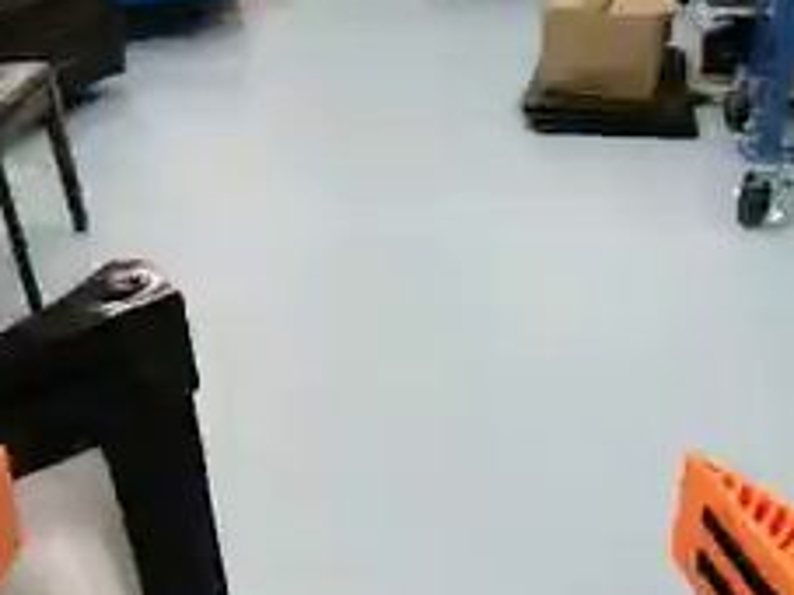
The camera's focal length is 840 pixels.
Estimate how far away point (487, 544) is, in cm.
119.3
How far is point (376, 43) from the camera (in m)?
3.66
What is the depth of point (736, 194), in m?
2.15
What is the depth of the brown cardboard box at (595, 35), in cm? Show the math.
True size ≈ 38.5 cm
Opposite edges: (542, 31), (668, 42)
Size in pixels = √((668 − 542)² + (42 − 31)²) = 126 px
Depth = focal length × true size / size in pixels = 840 × 38.5 / 126 = 256.7 cm
